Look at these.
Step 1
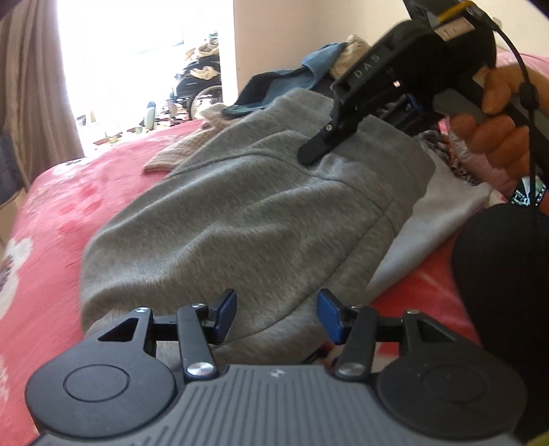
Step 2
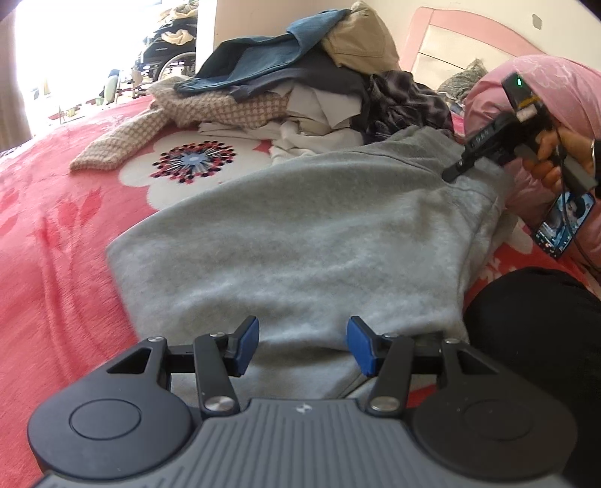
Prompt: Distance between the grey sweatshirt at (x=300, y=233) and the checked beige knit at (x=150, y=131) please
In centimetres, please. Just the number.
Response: 35

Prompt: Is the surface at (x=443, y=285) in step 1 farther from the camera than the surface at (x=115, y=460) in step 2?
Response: yes

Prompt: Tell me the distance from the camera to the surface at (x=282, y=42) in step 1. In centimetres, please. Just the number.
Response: 158

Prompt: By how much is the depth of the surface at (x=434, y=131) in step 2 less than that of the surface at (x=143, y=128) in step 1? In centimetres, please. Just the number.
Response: 178

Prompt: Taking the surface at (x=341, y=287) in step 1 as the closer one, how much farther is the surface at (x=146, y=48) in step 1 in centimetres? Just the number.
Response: 206

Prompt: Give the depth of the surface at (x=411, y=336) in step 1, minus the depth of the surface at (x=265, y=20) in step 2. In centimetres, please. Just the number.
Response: -134

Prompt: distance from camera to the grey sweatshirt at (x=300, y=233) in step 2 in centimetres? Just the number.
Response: 25

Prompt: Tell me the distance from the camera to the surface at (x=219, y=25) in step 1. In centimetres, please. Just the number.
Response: 150

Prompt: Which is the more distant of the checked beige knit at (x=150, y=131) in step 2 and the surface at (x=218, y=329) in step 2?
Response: checked beige knit at (x=150, y=131) in step 2

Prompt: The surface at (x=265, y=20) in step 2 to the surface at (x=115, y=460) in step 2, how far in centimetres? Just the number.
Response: 212

